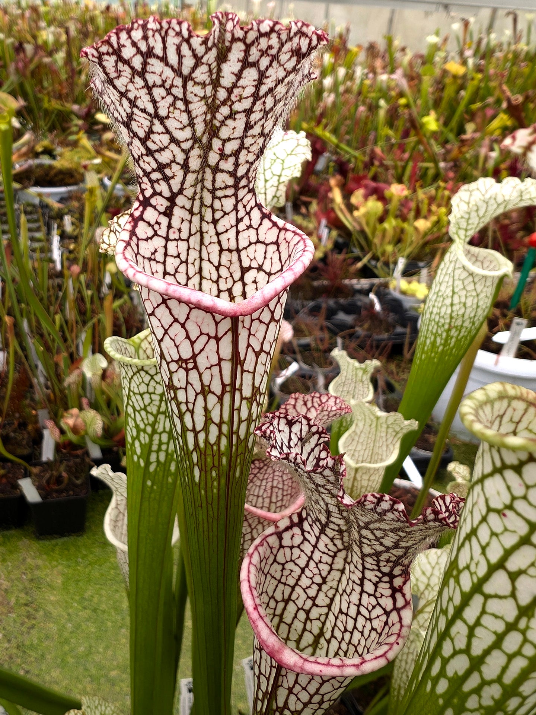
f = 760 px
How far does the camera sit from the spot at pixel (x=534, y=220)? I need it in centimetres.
170
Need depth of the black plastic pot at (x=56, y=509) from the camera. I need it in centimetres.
105
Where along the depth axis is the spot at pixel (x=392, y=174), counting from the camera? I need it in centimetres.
183
